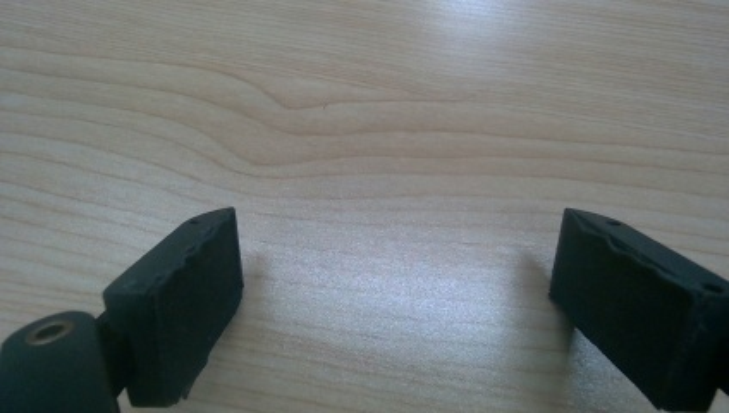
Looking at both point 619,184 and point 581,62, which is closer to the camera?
point 619,184

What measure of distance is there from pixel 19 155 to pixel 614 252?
6.75 inches

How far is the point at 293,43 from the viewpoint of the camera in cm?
14.6

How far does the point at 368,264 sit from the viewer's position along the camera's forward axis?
10.5 centimetres

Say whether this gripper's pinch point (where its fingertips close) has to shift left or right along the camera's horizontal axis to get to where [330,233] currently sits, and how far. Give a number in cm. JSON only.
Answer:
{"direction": "left", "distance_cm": 1.8}

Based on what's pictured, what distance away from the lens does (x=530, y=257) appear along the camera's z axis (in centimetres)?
10.6

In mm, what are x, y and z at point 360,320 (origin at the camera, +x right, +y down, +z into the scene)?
(-1, 30, 98)

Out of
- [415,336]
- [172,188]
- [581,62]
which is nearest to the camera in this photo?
[415,336]

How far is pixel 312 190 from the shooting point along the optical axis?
11.6cm

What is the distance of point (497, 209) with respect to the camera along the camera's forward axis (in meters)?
0.113

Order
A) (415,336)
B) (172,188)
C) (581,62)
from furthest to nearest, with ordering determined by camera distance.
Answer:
(581,62) > (172,188) > (415,336)

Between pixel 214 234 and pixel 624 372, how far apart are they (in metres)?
0.085

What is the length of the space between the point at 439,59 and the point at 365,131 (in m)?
0.045

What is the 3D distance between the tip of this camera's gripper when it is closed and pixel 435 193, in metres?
0.019

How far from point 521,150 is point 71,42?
17.6 cm

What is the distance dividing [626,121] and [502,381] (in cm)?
9.9

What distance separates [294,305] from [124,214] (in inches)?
2.38

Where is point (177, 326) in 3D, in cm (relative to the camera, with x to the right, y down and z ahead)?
(-3.2, 2.0, 6.4)

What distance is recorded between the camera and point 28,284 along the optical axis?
10.3 cm

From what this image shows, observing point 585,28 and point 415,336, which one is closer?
point 415,336

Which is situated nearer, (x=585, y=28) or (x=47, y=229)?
(x=47, y=229)

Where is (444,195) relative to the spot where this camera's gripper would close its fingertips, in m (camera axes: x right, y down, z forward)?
(0.016, -0.012, 0.003)

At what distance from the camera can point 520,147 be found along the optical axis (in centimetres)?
12.3

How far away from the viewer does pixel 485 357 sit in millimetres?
94

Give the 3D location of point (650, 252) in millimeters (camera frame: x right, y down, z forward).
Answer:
(53, 8, 68)

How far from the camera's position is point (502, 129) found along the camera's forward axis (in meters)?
0.126

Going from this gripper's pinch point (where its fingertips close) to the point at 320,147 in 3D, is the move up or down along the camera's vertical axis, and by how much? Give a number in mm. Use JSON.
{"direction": "up", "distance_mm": 28}
